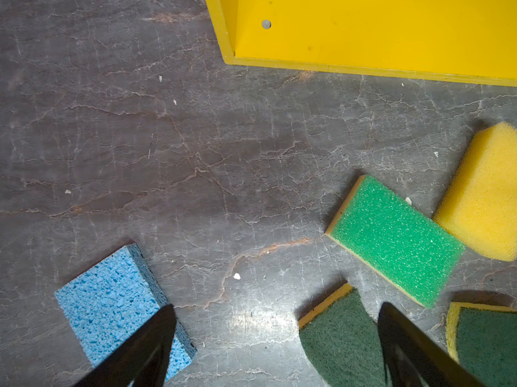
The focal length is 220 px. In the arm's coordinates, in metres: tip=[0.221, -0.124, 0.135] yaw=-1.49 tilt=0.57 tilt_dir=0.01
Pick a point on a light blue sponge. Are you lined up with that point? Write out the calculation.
Light blue sponge: at (110, 301)
Where the gripper would land: (271, 258)
Gap right in the picture ≈ -0.147 m
Gap up in the picture ≈ -0.031 m
Picture right, in the arm's axes = (cos(yaw), sin(yaw)) = (cos(-1.49), sin(-1.49)) = (0.081, -0.997)
Picture up, in the arm's axes = (-sin(yaw), cos(yaw)) = (0.997, 0.081)
Move = gap right × picture right + gap up × picture up = -0.147 × (0.081, -0.997) + (-0.031) × (0.997, 0.081) = (-0.043, 0.144) m
Goal = tip + move = (0.221, -0.124) + (-0.043, 0.144) = (0.178, 0.020) m
Length of the move = √((-0.043)² + 0.144²) = 0.150 m
Lined up (within 0.02 m)? 0.150 ≥ 0.02, so no
